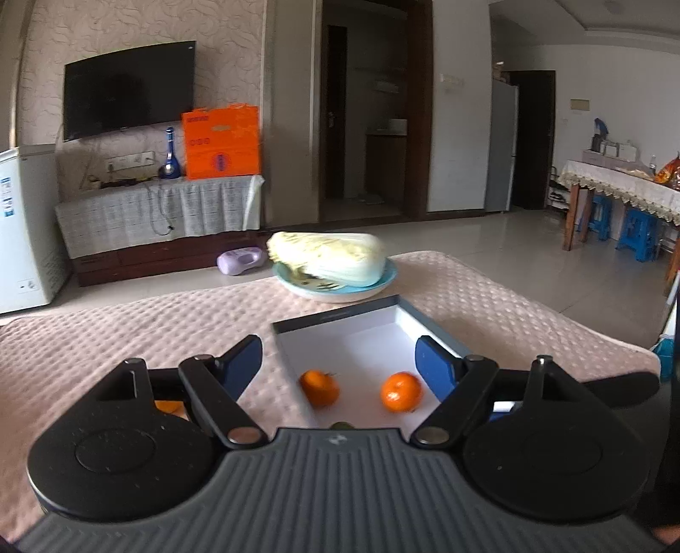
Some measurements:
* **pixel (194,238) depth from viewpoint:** 63 inches.
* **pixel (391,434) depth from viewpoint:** 2 inches.
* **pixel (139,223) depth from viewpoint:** 57 inches.
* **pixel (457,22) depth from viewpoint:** 83 inches.
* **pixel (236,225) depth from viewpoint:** 67 inches.
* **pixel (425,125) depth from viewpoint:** 96 inches.
